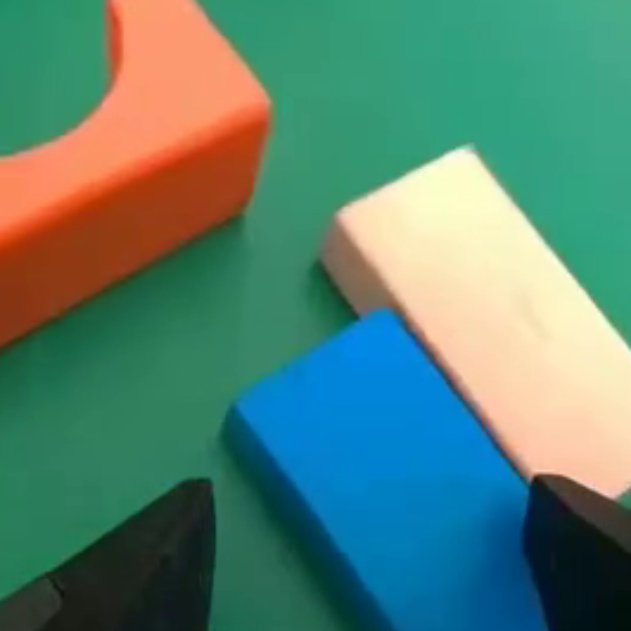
Of the blue block at (399,527) and the tan block at (506,314), how many sit further right in the photo than the tan block at (506,314): none or one?
Answer:
none
Which direction, left or right, must x grow across the image so that the tan block at (506,314) gets a larger x than the blue block at (399,527)?
Answer:
right
